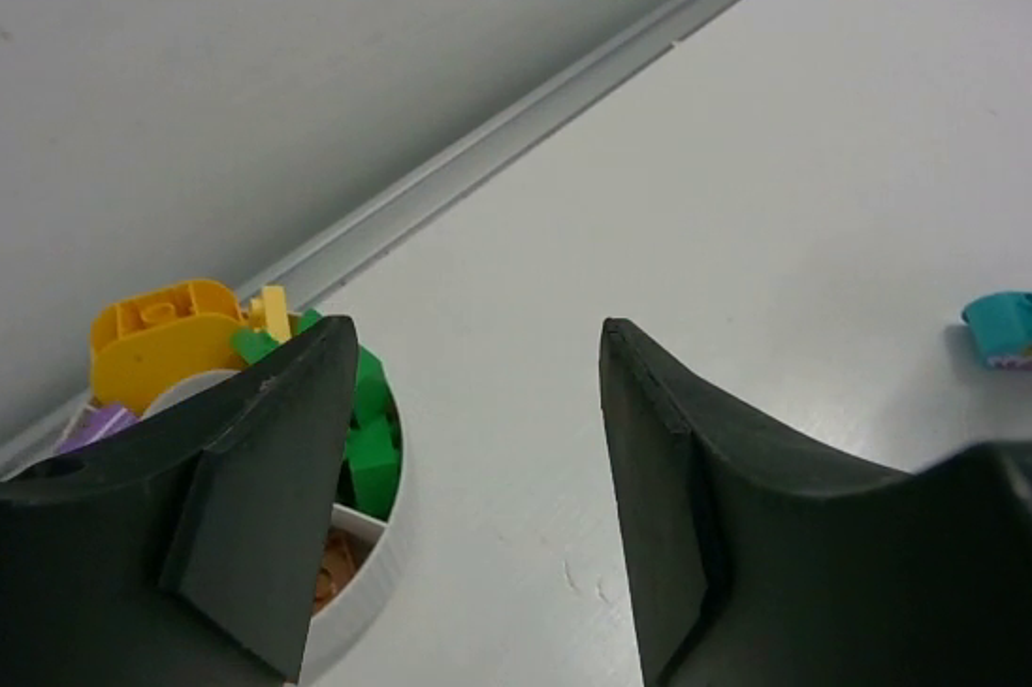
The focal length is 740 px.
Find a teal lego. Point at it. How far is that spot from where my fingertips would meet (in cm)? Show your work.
Where the fingertips would meet: at (473, 334), depth ≈ 14.9 cm
Teal lego: at (1029, 328), depth ≈ 40.6 cm
Forward = object depth − fingertip depth = 40.6 − 14.9 = 25.7 cm
Right of the fingertips ≈ 30.0 cm
Down from the fingertips ≈ 2.6 cm
Total distance = √(forward² + right² + down²) = √(25.7² + 30.0² + 2.6²) = 39.6 cm
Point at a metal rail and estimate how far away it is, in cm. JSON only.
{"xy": [554, 102], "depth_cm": 57.8}
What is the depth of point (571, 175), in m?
0.511
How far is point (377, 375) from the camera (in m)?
0.311
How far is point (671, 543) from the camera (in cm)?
8.5
